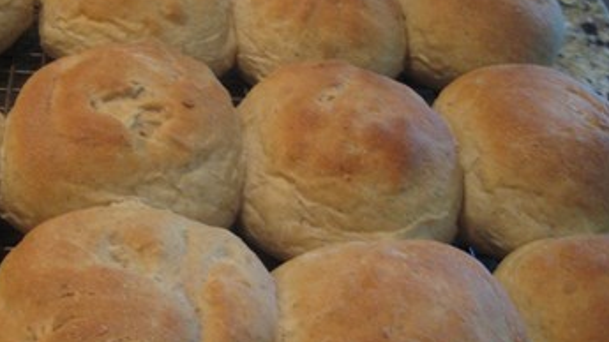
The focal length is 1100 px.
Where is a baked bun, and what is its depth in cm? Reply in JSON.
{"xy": [122, 138], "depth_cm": 41.9}
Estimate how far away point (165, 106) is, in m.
0.430
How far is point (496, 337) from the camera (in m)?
0.389
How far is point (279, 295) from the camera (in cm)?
40.4
